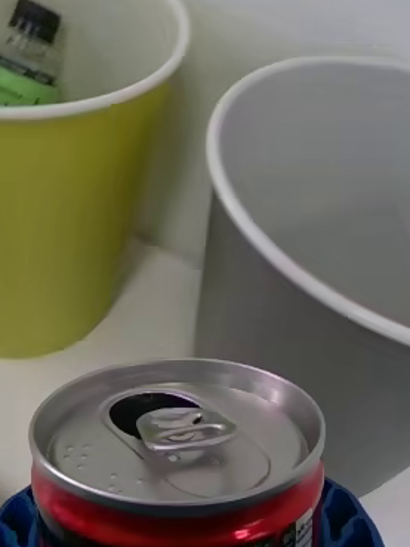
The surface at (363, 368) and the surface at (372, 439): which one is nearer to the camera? The surface at (363, 368).
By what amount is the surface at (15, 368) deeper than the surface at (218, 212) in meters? About 0.165 meters.
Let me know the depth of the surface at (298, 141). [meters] About 0.354 meters.
